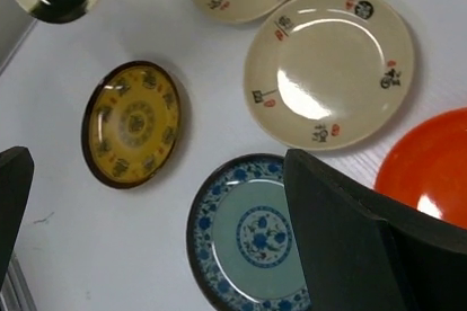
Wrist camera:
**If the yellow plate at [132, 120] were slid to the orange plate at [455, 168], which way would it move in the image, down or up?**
down

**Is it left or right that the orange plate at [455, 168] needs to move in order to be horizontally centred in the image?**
left

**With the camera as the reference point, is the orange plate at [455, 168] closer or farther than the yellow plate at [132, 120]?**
closer

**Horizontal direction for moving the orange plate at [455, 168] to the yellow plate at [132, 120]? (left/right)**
left

